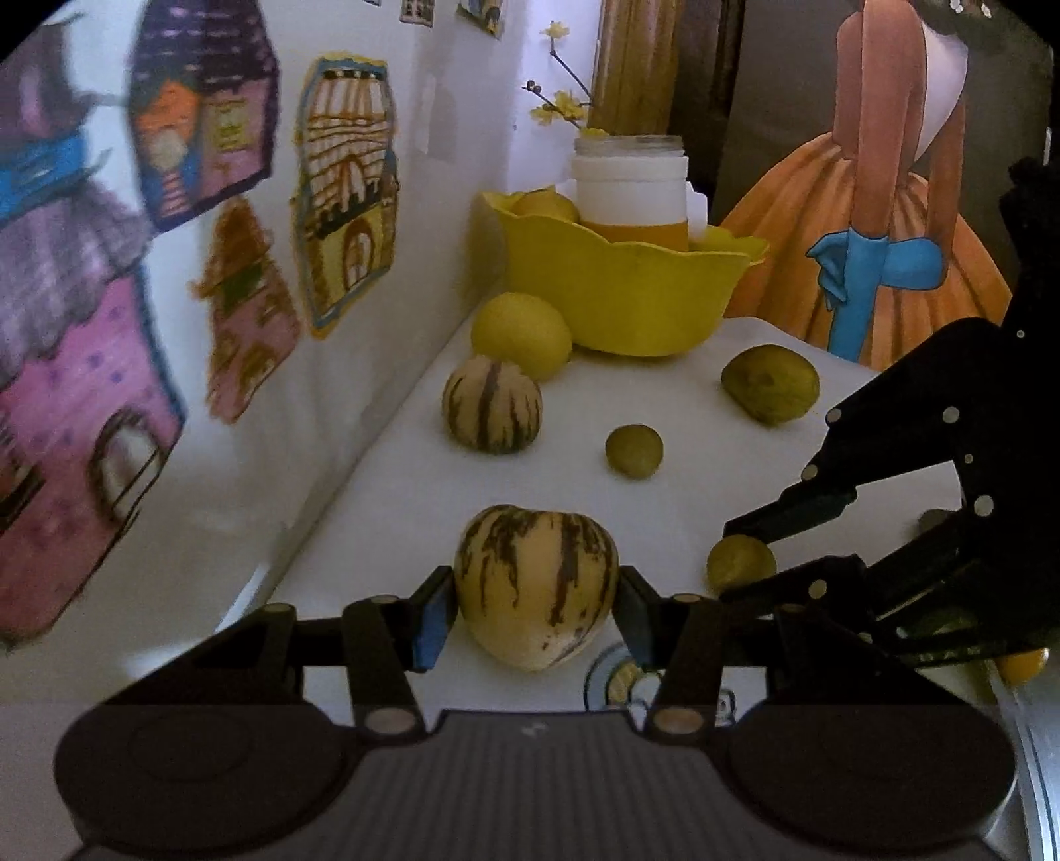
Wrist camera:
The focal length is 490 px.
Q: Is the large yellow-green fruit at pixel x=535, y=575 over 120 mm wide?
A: No
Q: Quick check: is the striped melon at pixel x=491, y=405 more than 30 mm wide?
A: Yes
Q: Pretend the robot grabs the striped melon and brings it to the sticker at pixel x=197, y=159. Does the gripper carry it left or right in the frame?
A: Left
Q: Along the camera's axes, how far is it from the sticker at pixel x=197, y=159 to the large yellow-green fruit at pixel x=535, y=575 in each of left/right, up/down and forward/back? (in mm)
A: Right: 80 mm; down: 102 mm; forward: 54 mm
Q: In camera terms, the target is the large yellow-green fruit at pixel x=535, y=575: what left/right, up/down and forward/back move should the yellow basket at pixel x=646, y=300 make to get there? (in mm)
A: Left: 70 mm; down: 133 mm; back: 161 mm
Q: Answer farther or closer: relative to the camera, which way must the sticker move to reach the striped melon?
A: Farther
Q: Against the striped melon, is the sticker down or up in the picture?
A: Up
